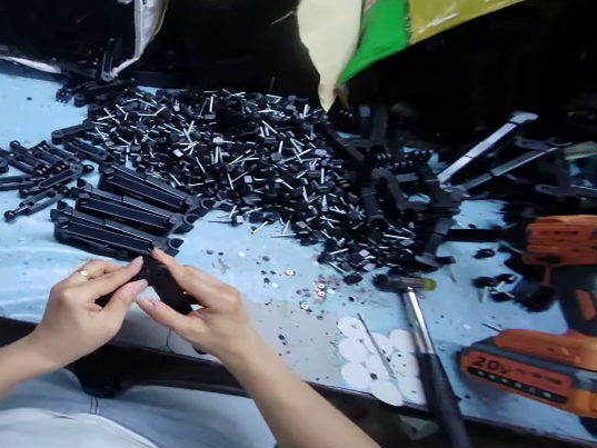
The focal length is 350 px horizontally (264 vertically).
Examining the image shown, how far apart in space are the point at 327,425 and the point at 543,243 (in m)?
0.359

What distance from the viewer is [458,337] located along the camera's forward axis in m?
0.610

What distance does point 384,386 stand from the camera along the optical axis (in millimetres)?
508

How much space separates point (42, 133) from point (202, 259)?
1.129 ft

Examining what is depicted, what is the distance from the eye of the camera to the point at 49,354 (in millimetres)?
222

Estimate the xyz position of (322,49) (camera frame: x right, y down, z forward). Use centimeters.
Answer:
(2.7, -32.3, 59.5)

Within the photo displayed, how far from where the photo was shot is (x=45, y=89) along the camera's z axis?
485 mm

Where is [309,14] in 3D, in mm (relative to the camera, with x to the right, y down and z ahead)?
(9, -355, 536)

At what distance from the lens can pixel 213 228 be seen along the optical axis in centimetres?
50.1

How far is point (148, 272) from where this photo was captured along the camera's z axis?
0.282m

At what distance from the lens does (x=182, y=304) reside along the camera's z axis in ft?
1.004

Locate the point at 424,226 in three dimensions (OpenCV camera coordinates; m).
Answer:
(0.154, 0.007, 0.669)

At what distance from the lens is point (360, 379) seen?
494 millimetres

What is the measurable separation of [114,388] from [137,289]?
1.237ft

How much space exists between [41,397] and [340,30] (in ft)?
2.537

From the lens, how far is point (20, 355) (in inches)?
8.47

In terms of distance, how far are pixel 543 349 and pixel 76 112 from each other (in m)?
0.672
